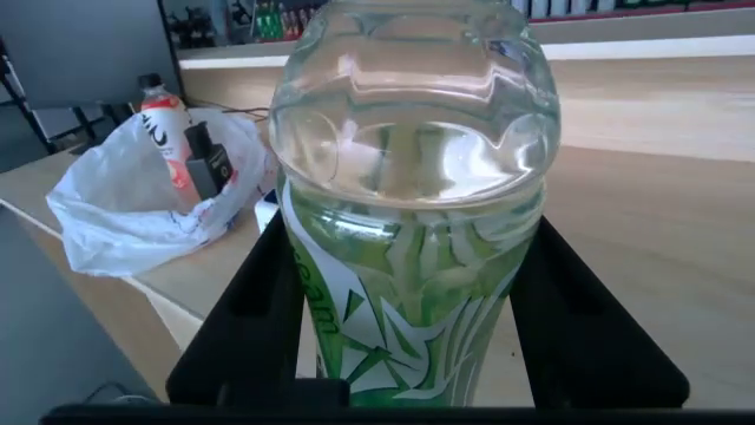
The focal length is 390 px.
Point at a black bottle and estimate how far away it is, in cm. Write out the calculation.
Pixel: (208, 163)
Edges: (187, 168), (225, 150)
Apparent size = sqrt((225 - 187)^2 + (168 - 150)^2) = 42 px
Physical size: about 6.1 cm
Distance = focal length * physical size / apparent size = 390 * 6.1 / 42 = 56.6 cm
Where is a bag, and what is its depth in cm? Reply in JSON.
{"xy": [113, 201], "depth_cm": 59.5}
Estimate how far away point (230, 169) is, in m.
0.607
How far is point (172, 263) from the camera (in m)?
0.501
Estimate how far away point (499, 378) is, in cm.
30.1
